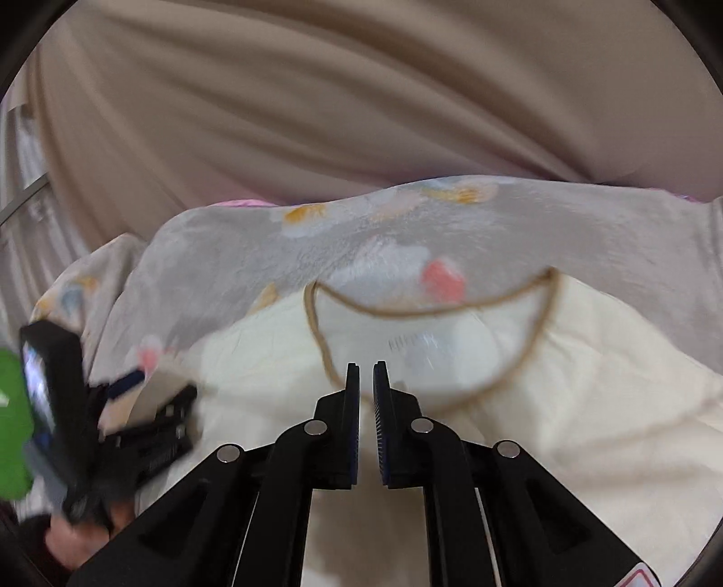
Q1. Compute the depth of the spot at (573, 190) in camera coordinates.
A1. About 22.3cm

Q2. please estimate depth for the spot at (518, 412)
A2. About 12.7cm

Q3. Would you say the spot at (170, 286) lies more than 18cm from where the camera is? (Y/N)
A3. Y

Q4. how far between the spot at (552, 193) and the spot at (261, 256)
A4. About 35.0cm

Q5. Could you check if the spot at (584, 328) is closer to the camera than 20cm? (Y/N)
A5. Y

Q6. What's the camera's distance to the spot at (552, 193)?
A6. About 22.7cm

